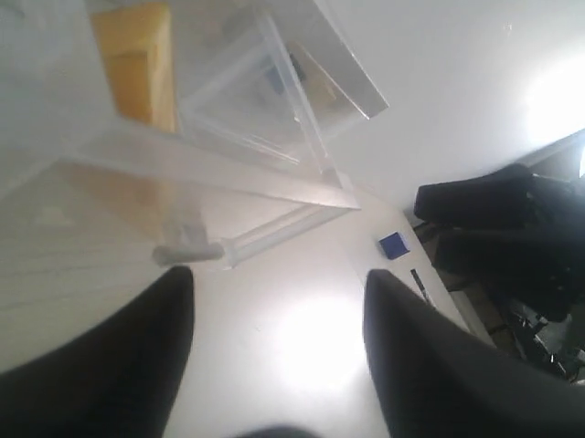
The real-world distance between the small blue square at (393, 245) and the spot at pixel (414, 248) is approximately 0.591 m.
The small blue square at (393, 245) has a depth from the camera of 1.342 m.
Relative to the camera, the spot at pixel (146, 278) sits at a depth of 0.385 m.
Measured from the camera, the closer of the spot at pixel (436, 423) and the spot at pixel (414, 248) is the spot at pixel (436, 423).
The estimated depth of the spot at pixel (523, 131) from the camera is 1.747 m.
